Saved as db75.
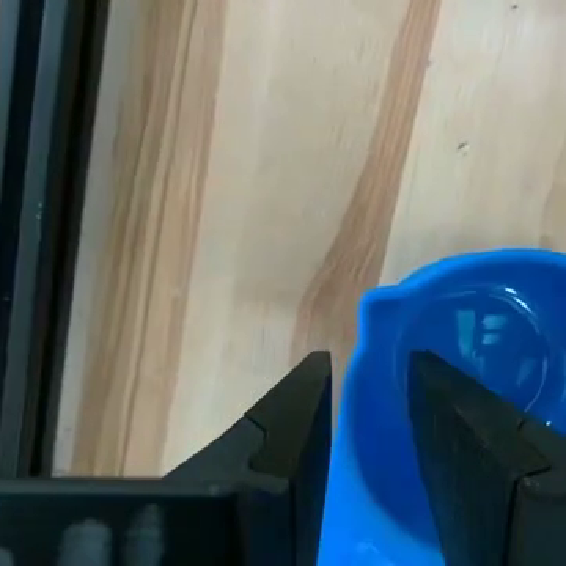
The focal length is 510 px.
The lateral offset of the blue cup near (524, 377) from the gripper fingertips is 4.7 cm right.
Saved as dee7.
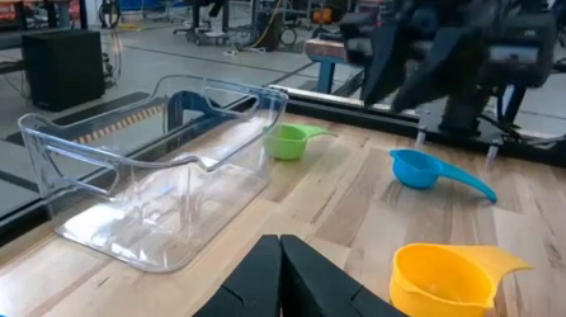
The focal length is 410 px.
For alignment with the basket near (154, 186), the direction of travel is left.
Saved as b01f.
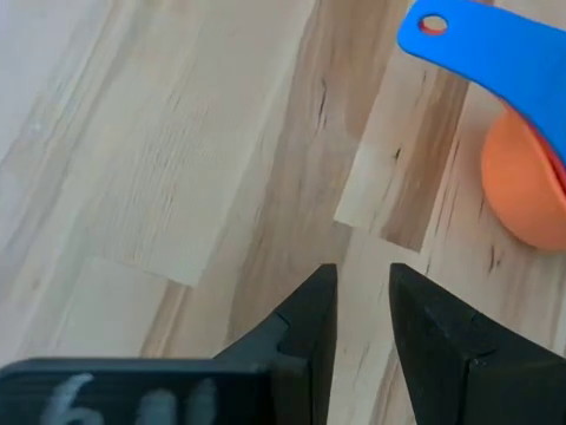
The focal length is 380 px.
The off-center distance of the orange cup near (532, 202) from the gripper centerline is 7.1 cm right.
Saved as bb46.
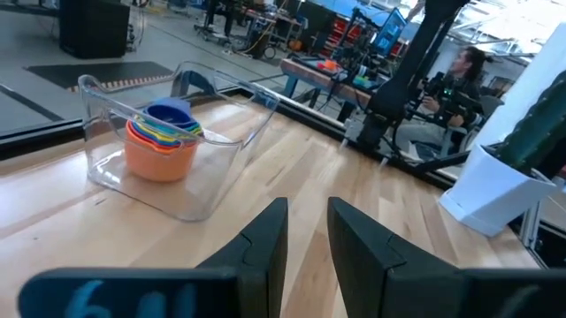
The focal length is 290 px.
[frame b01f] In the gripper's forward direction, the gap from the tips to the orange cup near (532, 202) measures 5.1 cm.
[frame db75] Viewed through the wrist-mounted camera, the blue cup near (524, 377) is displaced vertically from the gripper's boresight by 2.0 cm down.
